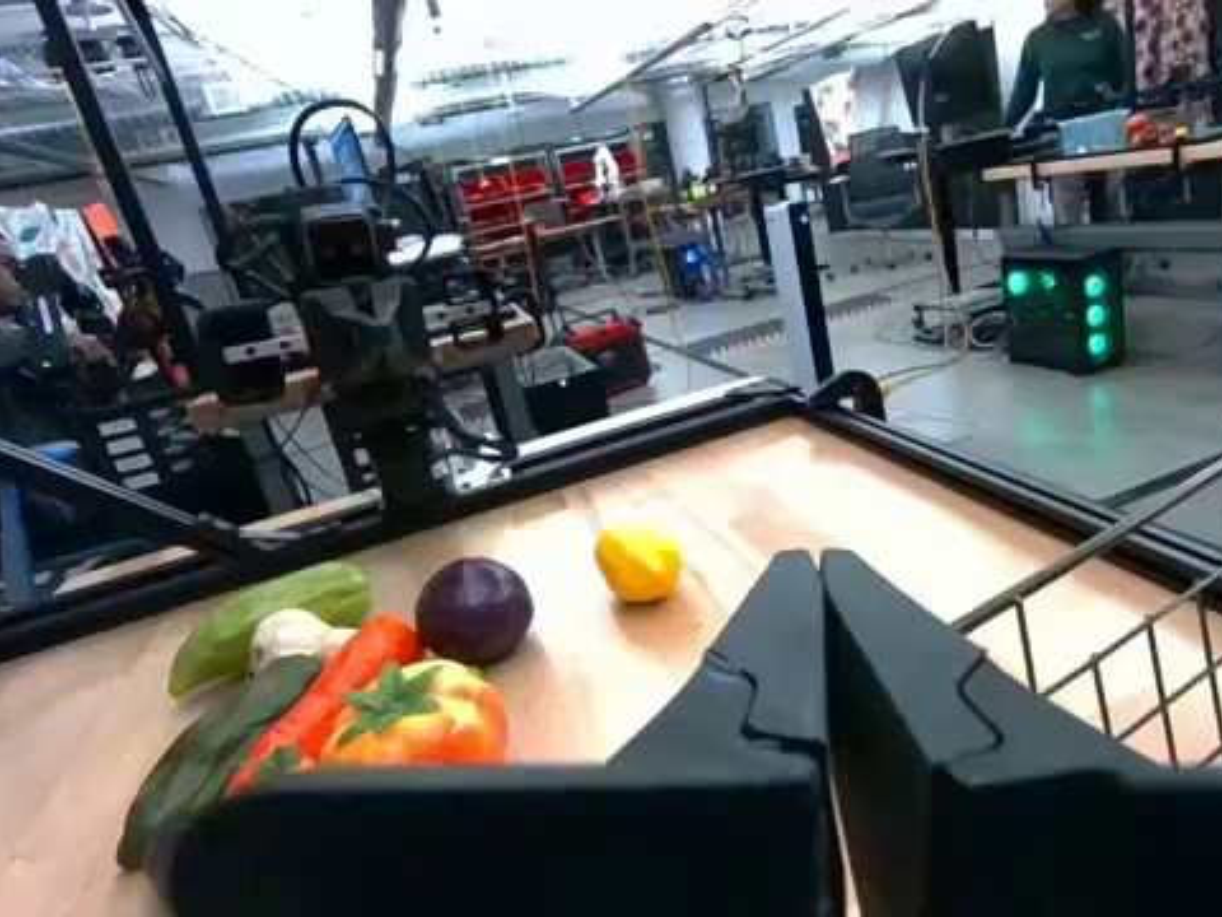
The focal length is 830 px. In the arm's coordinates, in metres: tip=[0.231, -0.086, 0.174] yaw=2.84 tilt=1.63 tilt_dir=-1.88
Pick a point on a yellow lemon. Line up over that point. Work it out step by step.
Yellow lemon: pixel (640, 559)
Spot straight below the gripper: below the picture
Error right in the picture ≈ -0.088 m
Error up in the picture ≈ 0.366 m
Picture right, in the arm's axes = (cos(yaw), sin(yaw)) = (cos(2.84), sin(2.84)) = (-0.955, 0.297)
Picture up, in the arm's axes = (-sin(yaw), cos(yaw)) = (-0.297, -0.955)
Move = error right × picture right + error up × picture up = -0.088 × (-0.955, 0.297) + 0.366 × (-0.297, -0.955) = (-0.025, -0.376) m
New position = tip + move = (0.231, -0.086) + (-0.025, -0.376) = (0.206, -0.462) m
Length of the move = √((-0.025)² + (-0.376)²) = 0.377 m
Lined up before moving (within 0.02 m)? 0.377 ≥ 0.02, so no
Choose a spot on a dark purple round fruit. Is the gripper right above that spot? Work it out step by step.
Dark purple round fruit: pixel (477, 610)
Spot straight below the gripper: below the picture
Error right in the picture ≈ -0.182 m
Error up in the picture ≈ 0.332 m
Picture right, in the arm's axes = (cos(yaw), sin(yaw)) = (cos(2.84), sin(2.84)) = (-0.955, 0.297)
Picture up, in the arm's axes = (-sin(yaw), cos(yaw)) = (-0.297, -0.955)
Move = error right × picture right + error up × picture up = -0.182 × (-0.955, 0.297) + 0.332 × (-0.297, -0.955) = (0.075, -0.371) m
New position = tip + move = (0.231, -0.086) + (0.075, -0.371) = (0.306, -0.457) m
Length of the move = √(0.075² + (-0.371)²) = 0.379 m
Lined up (within 0.02 m)? 0.379 ≥ 0.02, so no
